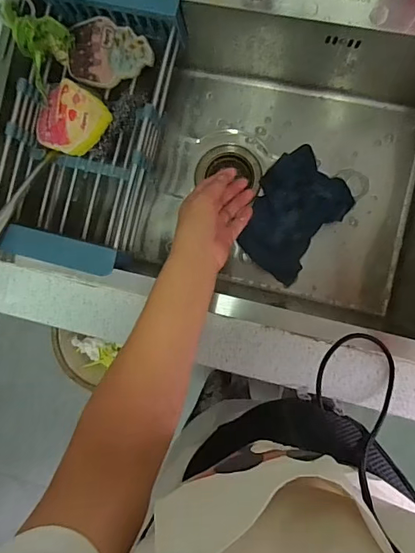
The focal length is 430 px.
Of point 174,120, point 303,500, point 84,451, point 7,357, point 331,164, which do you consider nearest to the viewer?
point 303,500

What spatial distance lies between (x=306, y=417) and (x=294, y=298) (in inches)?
10.46

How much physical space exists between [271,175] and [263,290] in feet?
0.625

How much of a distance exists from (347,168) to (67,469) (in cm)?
57.9

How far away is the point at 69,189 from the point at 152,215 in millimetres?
205

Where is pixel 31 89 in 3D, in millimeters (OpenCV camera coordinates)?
(-242, -257, 562)

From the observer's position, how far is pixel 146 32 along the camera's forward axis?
577 millimetres

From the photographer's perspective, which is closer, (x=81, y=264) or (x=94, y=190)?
(x=81, y=264)

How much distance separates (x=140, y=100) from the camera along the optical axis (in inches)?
22.36

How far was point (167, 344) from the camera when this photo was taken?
39.2cm

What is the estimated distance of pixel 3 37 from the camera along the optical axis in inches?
20.93

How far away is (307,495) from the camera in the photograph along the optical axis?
30.6cm

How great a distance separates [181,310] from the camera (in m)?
0.405

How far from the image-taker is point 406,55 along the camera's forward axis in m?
0.641

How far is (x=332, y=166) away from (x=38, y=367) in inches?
48.24

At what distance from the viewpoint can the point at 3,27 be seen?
52.8 centimetres

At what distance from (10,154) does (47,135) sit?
5.6 centimetres

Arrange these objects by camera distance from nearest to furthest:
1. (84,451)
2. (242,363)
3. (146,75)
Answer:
(84,451)
(242,363)
(146,75)

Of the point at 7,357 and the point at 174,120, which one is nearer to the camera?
the point at 174,120

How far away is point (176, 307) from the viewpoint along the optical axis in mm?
403

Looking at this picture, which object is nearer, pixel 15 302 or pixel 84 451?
pixel 84 451

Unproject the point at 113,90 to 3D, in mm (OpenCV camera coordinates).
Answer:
(-140, -276, 611)

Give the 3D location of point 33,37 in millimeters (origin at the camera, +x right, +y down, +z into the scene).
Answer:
(-217, -299, 508)
